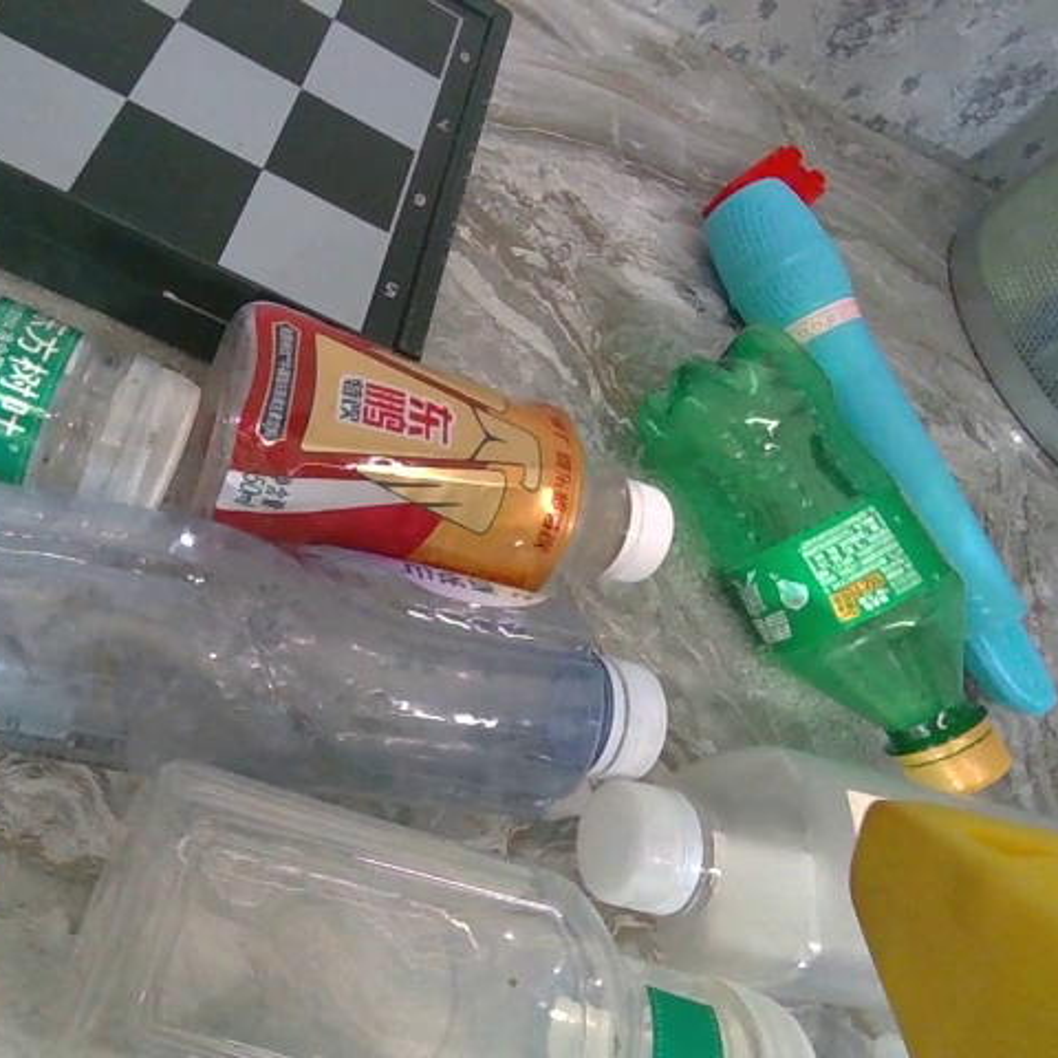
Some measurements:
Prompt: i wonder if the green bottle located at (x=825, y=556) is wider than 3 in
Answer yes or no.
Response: No

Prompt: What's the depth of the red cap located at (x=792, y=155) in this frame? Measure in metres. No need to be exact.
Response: Around 0.41 m.

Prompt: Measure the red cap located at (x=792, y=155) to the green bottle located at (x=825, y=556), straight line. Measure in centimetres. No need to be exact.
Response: Estimated: 25 cm.

